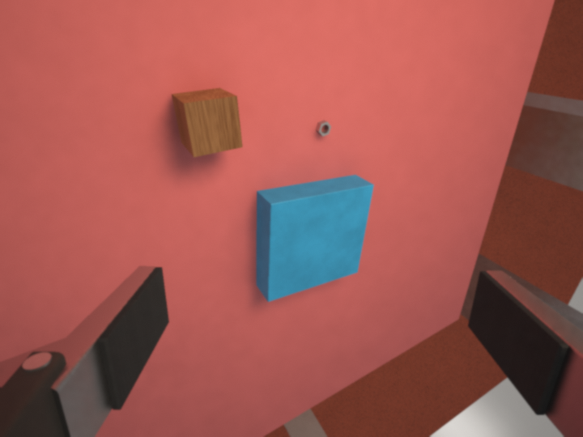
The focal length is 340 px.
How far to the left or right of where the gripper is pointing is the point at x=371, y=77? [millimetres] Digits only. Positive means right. 90
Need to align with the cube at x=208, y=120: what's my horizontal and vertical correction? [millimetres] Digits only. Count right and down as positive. (-84, -43)
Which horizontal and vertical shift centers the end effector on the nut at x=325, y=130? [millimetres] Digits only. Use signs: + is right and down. (32, -24)
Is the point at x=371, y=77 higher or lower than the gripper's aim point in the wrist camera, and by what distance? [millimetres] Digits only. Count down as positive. -87
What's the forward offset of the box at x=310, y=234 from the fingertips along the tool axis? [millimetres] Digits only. 309
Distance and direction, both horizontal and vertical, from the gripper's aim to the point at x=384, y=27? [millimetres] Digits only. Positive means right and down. (100, -142)
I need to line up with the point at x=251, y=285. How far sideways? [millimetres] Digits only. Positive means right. -67
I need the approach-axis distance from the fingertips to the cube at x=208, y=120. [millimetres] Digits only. 217
